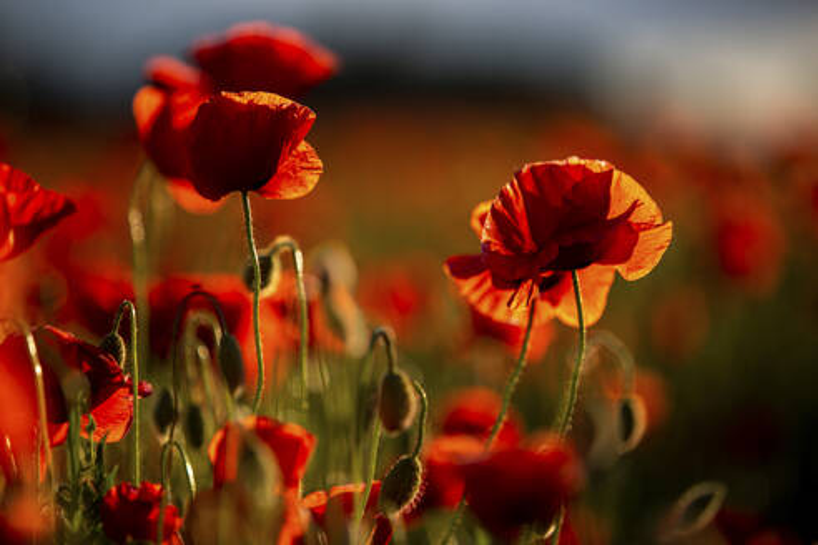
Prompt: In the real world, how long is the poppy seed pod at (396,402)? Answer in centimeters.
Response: 2.0 cm

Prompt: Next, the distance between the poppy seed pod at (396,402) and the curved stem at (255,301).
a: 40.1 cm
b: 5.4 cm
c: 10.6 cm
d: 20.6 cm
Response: b

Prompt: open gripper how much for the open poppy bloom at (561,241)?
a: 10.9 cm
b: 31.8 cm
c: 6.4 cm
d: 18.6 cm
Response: c

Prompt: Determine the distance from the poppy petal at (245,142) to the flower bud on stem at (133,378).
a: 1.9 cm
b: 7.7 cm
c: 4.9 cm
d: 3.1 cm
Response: b

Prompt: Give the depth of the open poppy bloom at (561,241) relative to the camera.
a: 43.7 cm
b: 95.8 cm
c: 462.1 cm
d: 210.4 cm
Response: a

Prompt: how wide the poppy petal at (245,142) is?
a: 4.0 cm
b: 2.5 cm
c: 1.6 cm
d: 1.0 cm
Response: a

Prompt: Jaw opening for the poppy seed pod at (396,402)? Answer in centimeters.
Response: 1.2 cm

